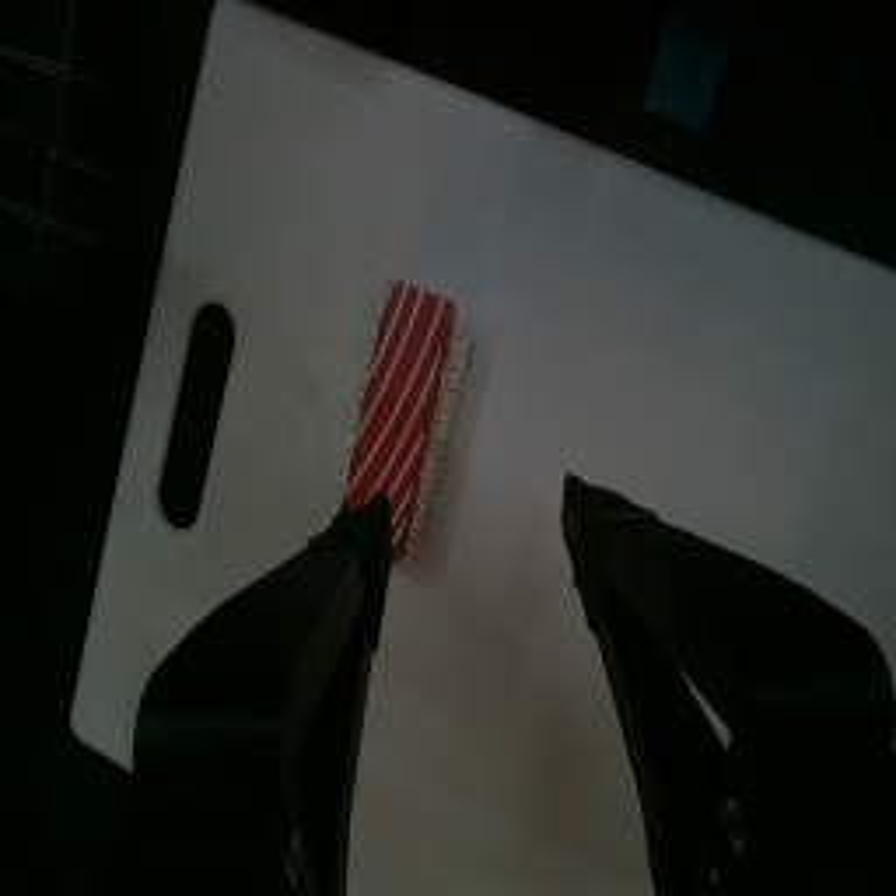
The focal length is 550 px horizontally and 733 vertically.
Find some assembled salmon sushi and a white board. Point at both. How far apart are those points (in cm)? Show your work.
Assembled salmon sushi: pixel (414, 407), depth ~ 19.9 cm
White board: pixel (666, 316), depth ~ 21.2 cm
Difference across the image ~ 10.0 cm
Depth difference = 21.2 - 19.9 = 1.3 cm
Straight-line distance = sqrt(difference across the image**2 + depth difference**2) = sqrt(10.0**2 + 1.3**2) = 10.1 cm
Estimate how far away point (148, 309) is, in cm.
24.6
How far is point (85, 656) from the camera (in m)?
0.26
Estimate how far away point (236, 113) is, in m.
0.23
